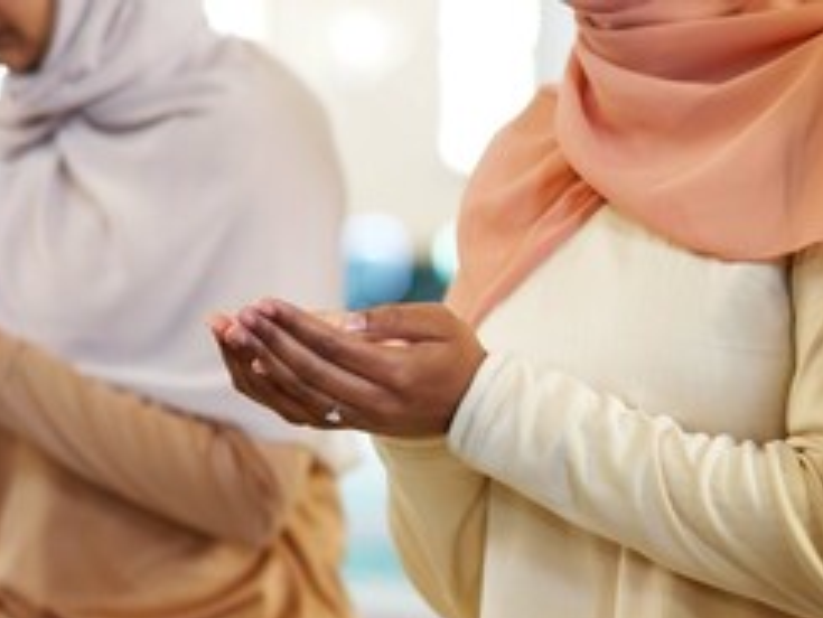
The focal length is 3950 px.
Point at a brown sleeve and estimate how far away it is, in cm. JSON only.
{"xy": [146, 448], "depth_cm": 288.9}
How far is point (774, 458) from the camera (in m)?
2.25
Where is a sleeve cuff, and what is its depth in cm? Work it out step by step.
Location: (478, 408)
Edges: (458, 455), (498, 357)
Span in pixels = √((498 - 458)² + (455 - 357)²) = 106 px
True span ≈ 6.1 cm
Distance from the camera = focal length · true span / span in pixels = 3950 · 6.1 / 106 = 227.3 cm
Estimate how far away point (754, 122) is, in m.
2.31
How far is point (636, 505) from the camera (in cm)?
226.5
